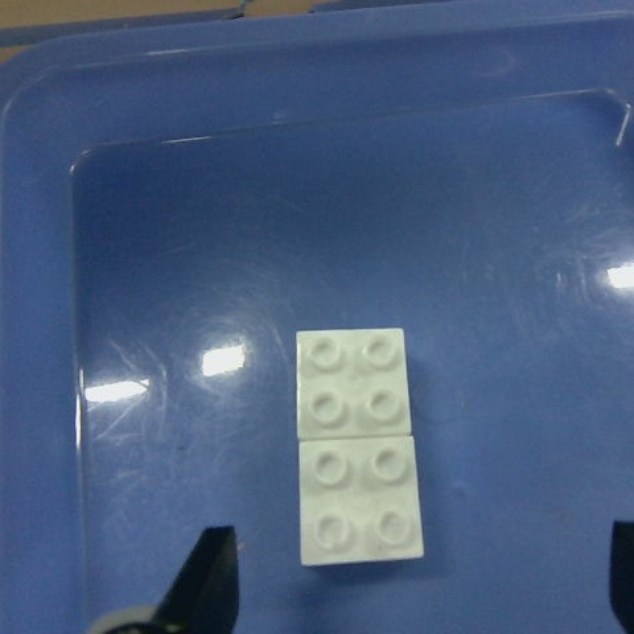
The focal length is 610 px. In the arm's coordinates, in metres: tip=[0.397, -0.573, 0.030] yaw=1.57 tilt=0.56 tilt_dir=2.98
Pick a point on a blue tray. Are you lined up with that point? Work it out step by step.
Blue tray: at (547, 188)
Where the gripper would land: (414, 542)
Error right in the image ≈ 0.060 m
Error up in the image ≈ 0.131 m
Image right, in the arm's axes = (cos(yaw), sin(yaw)) = (cos(1.57), sin(1.57)) = (0.001, 1.000)
Image up, in the arm's axes = (-sin(yaw), cos(yaw)) = (-1.000, 0.001)
Move = error right · image right + error up · image up = 0.060 · (0.001, 1.000) + 0.131 · (-1.000, 0.001) = (-0.131, 0.060) m
New position = tip + move = (0.397, -0.573) + (-0.131, 0.060) = (0.266, -0.513) m
Length of the move = √((-0.131)² + 0.060²) = 0.144 m
Lined up (within 0.02 m)? 0.144 ≥ 0.02, so no
